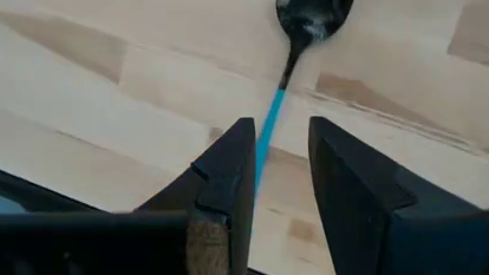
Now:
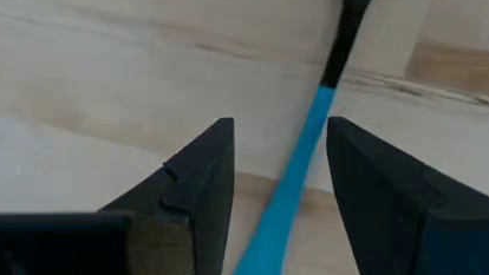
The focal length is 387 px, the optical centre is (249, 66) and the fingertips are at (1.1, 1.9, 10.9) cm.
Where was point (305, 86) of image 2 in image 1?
[270, 92]
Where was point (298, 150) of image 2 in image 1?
[267, 123]
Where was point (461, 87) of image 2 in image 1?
[342, 97]
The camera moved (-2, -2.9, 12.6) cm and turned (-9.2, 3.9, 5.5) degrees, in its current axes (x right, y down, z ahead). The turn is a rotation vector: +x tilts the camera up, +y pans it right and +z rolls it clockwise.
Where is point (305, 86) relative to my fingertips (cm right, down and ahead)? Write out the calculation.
Same point in image 1: (270, 92)
Lens distortion: small
Without the rotation = (270, 92) rotated by (9.2, -3.9, -5.5) degrees = (243, 29)
Shift in x = 243 - 305 = -62 px
Pixels from centre = 243 - 249 = -6 px
Depth = (focal length · move right - pixels from centre · move ahead) / shift = (387 · (-2) - (-6) · 12.6) / (-62) = (-774 - (-75.6)) / (-62) = -698.4 / (-62) = 11.3 cm
Right of the camera = (x - centre x) · depth / focal length = (305 - 249) · 11.3 / 387 = 1.6 cm
Down from the camera = (y - centre y) · depth / focal length = (86 - 66) · 11.3 / 387 = 0.6 cm
From the fingertips = (right, down, depth) - fingertips = (1.6, 0.6, 11.3) - (1.1, 1.9, 10.9) = (0.5, -1.3, 0.4) cm
Would the fingertips close on that exact spot? maybe
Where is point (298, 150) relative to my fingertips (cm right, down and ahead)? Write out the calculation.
Same point in image 1: (267, 123)
Lens distortion: small
Without the rotation = (267, 123) rotated by (9.2, -3.9, -5.5) degrees = (243, 60)
Shift in y = 60 - 150 = -90 px
Pixels from centre = 60 - 66 = -6 px
Depth = (focal length · move down - pixels from centre · move ahead) / shift = (387 · (-2.9) - (-6) · 12.6) / (-90) = (-1122.3 - (-75.6)) / (-90) = -1046.7 / (-90) = 11.6 cm
Right of the camera = (x - centre x) · depth / focal length = (298 - 249) · 11.6 / 387 = 1.5 cm
Down from the camera = (y - centre y) · depth / focal length = (150 - 66) · 11.6 / 387 = 2.5 cm
From the fingertips = (right, down, depth) - fingertips = (1.5, 2.5, 11.6) - (1.1, 1.9, 10.9) = (0.4, 0.6, 0.7) cm
Would the fingertips close on that exact spot? yes
